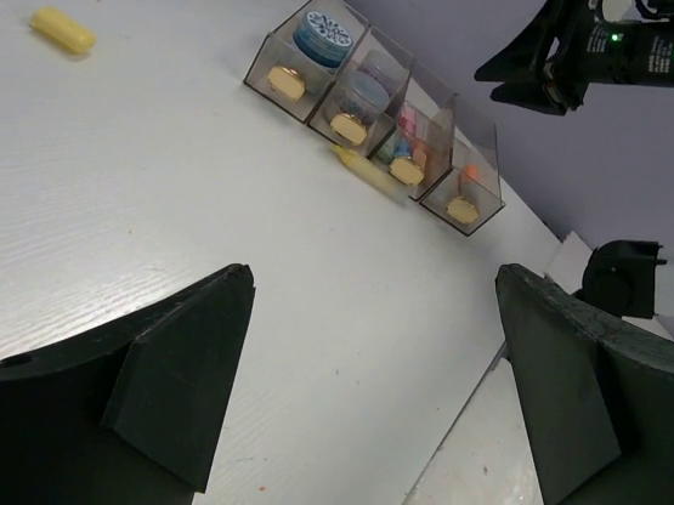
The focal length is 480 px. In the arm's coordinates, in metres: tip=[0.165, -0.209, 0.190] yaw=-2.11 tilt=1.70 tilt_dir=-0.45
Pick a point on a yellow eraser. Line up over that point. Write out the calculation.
Yellow eraser: pixel (50, 20)
Spot straight below the gripper: (181, 464)
Error right in the picture ≈ -0.203 m
Error up in the picture ≈ 0.281 m
Picture right, in the arm's axes = (cos(yaw), sin(yaw)) = (cos(-2.11), sin(-2.11)) = (-0.513, -0.858)
Picture up, in the arm's axes = (-sin(yaw), cos(yaw)) = (0.858, -0.513)
Move = error right · picture right + error up · picture up = -0.203 · (-0.513, -0.858) + 0.281 · (0.858, -0.513) = (0.345, 0.030) m
New position = tip + move = (0.165, -0.209) + (0.345, 0.030) = (0.510, -0.179) m
Distance to move = √(0.345² + 0.030²) = 0.346 m
Already lined up (within 0.02 m)? 0.346 ≥ 0.02, so no
